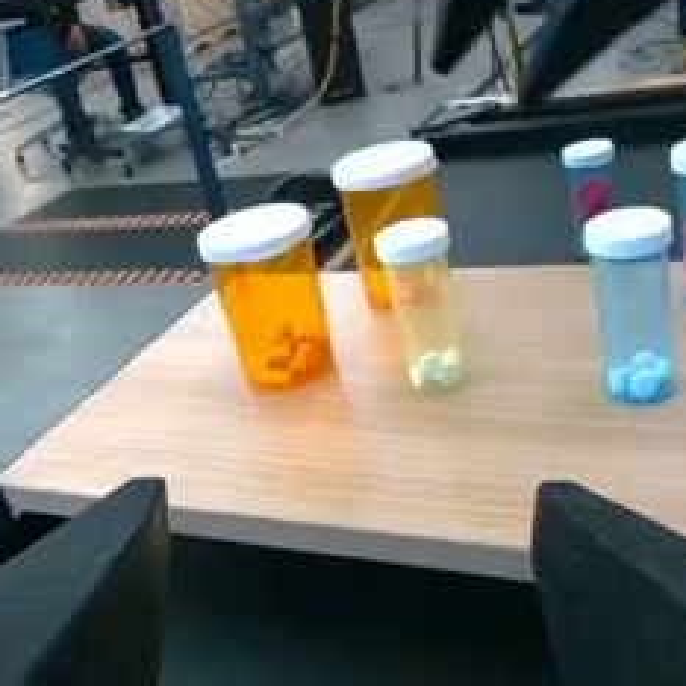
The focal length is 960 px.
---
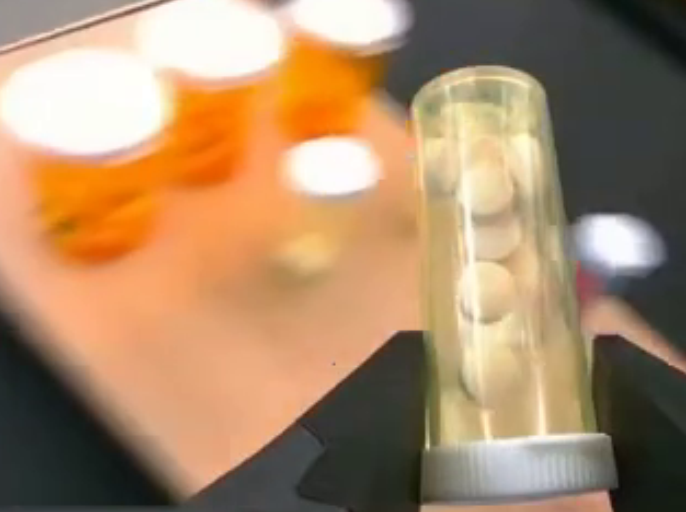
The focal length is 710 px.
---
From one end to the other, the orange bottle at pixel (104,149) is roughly 76 millimetres.
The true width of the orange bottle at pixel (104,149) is 49 millimetres.
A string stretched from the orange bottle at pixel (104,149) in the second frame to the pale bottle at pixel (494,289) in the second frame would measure 175 millimetres.
